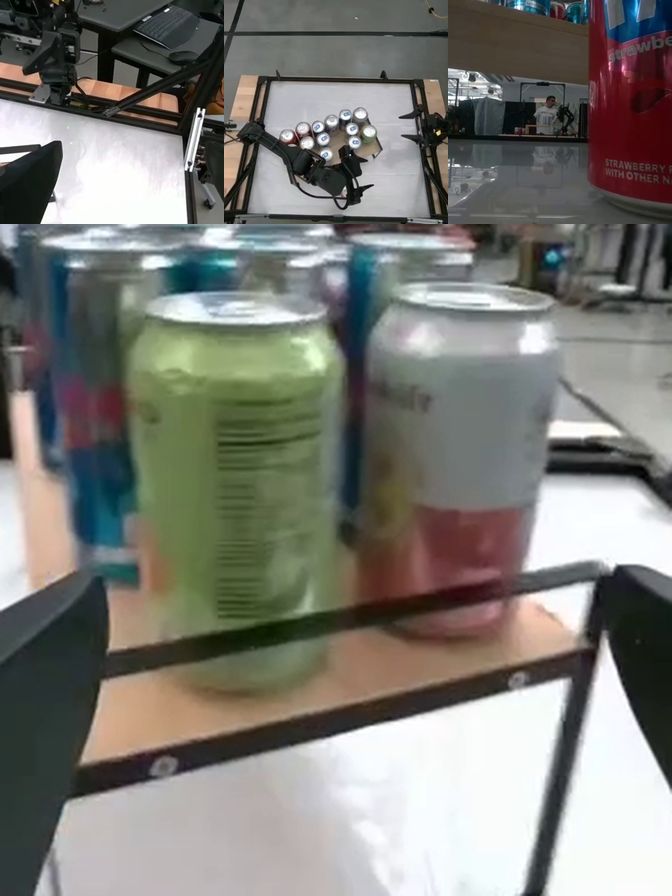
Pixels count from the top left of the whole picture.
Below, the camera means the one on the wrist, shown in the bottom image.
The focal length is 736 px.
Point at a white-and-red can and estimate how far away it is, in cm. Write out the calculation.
Location: (459, 459)
Endpoints: (363, 437), (549, 447)
Apparent size = √((549 - 363)² + (447 - 437)²) = 186 px
Actual size ≈ 6.3 cm
Depth = focal length · actual size / apparent size = 736 · 6.3 / 186 = 24.9 cm
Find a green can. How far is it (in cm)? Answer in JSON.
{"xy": [235, 484], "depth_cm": 21.3}
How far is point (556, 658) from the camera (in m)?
0.273
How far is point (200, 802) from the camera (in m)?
0.386
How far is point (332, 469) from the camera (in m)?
0.231
